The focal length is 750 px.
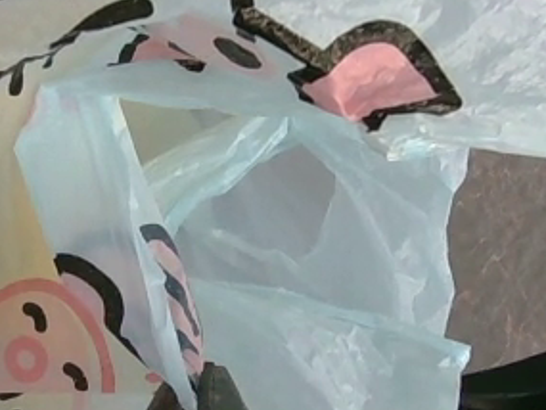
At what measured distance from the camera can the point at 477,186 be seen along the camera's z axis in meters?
0.647

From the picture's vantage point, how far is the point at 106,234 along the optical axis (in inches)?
5.13

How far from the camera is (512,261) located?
2.214 feet

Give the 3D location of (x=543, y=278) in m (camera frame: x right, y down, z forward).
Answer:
(0.248, 0.070, 0.713)

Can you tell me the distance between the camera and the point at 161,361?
0.128m

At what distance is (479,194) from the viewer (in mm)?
646

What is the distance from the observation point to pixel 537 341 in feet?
2.271

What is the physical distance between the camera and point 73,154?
133 millimetres

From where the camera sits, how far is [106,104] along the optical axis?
0.132 m

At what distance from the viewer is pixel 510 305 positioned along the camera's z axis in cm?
66.4
